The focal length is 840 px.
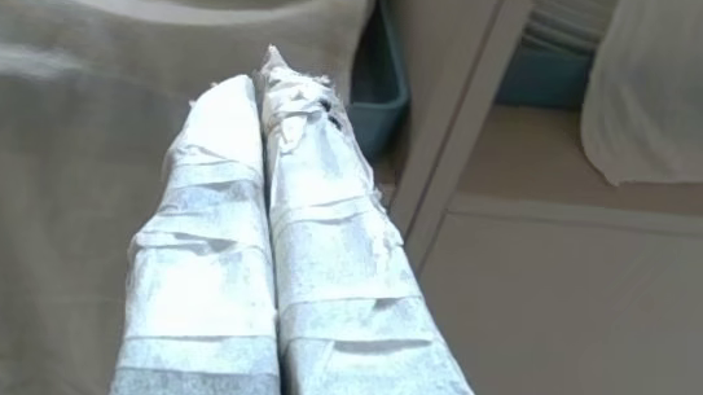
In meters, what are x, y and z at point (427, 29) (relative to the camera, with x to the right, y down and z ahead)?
(0.039, -0.089, 0.454)

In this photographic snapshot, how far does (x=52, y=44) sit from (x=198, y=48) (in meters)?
0.08

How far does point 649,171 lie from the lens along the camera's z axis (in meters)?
0.54

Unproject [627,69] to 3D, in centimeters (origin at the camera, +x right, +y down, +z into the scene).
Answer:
(16.2, -7.8, 53.7)

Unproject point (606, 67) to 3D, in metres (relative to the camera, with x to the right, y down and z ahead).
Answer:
(0.150, -0.079, 0.535)

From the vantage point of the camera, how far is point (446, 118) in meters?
0.45

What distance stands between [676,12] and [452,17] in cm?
16.6

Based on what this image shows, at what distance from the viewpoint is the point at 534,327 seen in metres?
0.58

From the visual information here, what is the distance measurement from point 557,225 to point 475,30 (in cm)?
15.1

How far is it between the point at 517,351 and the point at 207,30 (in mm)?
316

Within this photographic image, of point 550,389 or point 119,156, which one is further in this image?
point 550,389

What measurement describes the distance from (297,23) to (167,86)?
0.251ft

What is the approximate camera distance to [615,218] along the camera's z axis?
51.9cm

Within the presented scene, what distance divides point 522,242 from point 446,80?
13.4 cm

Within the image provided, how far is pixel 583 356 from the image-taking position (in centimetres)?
61.0

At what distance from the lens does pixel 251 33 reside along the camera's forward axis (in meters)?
0.44

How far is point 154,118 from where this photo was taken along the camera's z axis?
438mm

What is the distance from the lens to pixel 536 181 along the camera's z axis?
1.686ft

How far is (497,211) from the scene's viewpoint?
0.51m
